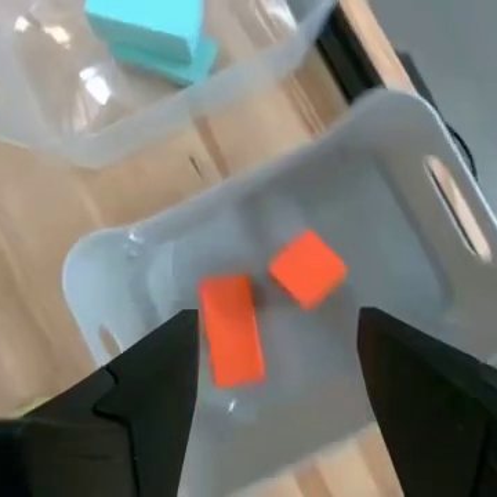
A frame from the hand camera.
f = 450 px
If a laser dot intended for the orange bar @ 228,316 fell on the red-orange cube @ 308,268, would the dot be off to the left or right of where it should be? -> Right.
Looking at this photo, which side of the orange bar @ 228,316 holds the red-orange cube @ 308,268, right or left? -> Right.
